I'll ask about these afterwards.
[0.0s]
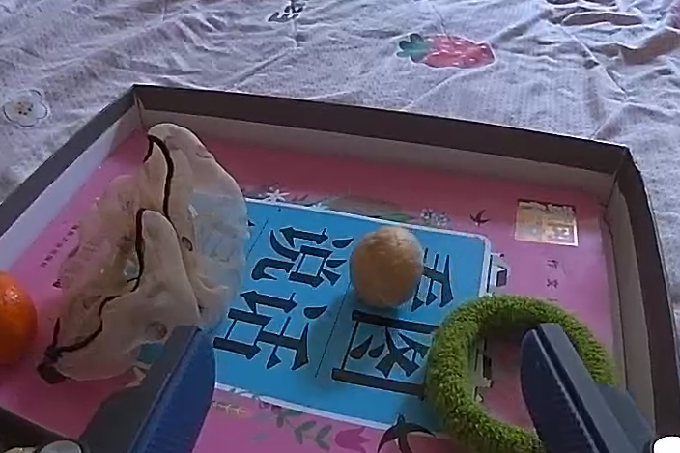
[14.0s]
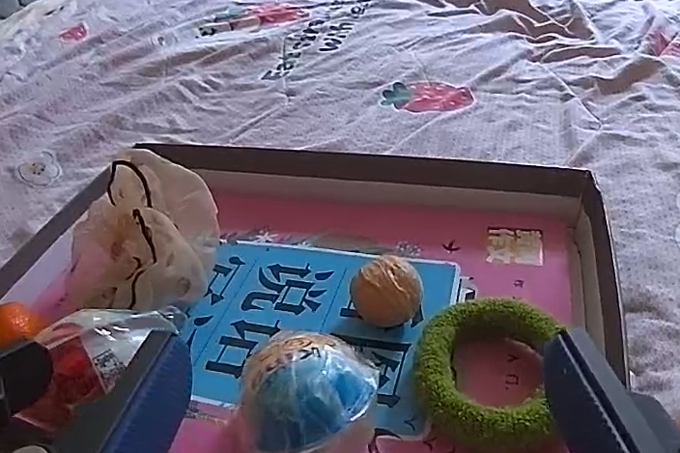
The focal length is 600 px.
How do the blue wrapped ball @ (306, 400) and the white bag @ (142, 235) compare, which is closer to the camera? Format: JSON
{"estimate": "blue wrapped ball"}
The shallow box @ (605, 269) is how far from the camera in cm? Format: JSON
{"estimate_cm": 26.3}
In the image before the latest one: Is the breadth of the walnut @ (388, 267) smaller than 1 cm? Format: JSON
{"estimate": false}
